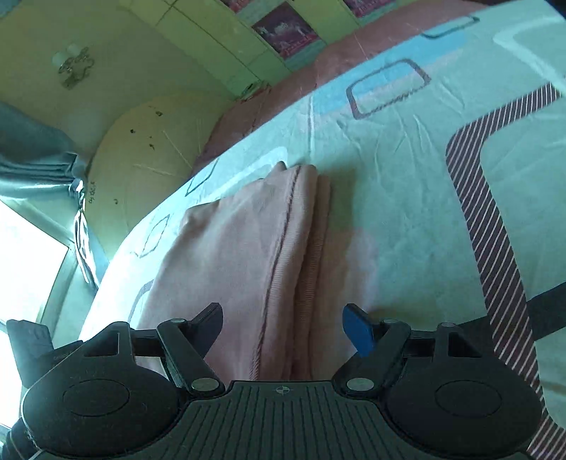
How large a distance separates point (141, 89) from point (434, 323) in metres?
2.00

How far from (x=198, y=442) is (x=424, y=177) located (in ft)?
0.67

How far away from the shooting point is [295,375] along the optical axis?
0.533 ft

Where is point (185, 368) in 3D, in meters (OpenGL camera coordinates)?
(-0.027, -0.034, -0.063)

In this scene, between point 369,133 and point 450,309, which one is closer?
point 450,309

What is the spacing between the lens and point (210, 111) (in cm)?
186.0

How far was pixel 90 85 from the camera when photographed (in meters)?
1.10

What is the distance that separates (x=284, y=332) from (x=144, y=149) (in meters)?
1.53

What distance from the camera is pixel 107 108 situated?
46.71 inches

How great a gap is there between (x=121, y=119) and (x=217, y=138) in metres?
0.67

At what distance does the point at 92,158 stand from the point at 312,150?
1.31 meters

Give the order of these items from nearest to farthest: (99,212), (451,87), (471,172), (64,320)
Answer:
(471,172) → (451,87) → (64,320) → (99,212)

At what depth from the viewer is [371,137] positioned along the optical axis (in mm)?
236

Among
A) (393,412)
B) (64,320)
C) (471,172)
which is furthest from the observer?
(64,320)

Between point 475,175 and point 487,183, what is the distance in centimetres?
1.2

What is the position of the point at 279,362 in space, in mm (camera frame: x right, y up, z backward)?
(-2, -77, -163)

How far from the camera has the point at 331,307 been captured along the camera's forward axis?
179 mm

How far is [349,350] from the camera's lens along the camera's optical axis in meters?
0.15

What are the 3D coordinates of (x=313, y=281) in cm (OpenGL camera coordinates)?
(2.3, -2.7, -19.5)

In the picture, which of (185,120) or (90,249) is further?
(185,120)

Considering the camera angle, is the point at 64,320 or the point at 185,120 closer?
the point at 64,320

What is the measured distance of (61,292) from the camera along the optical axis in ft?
2.88

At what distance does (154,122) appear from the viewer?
4.643 ft
